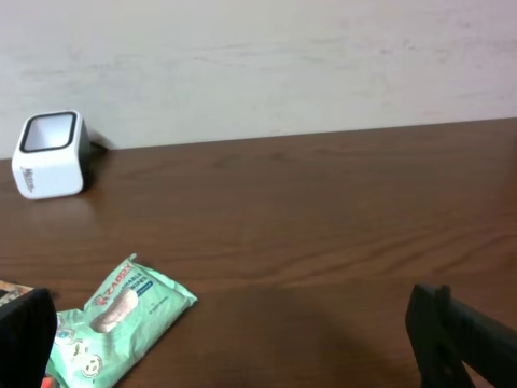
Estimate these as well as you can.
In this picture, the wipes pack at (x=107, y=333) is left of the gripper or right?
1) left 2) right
1

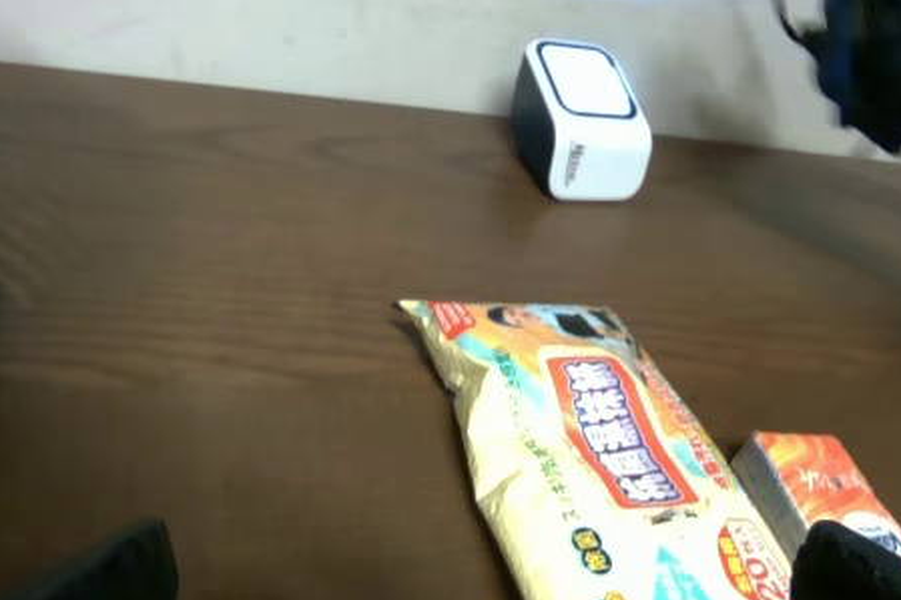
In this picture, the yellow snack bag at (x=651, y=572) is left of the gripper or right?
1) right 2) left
1

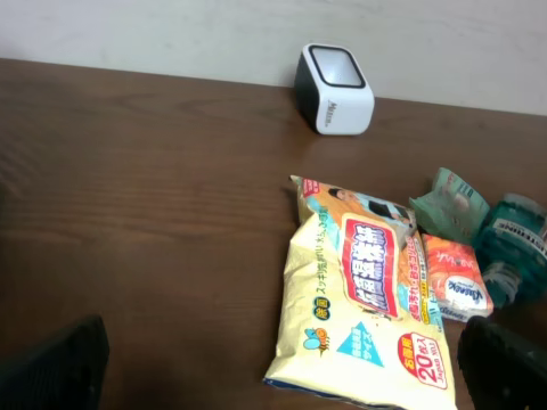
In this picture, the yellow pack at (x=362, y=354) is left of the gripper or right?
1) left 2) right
2

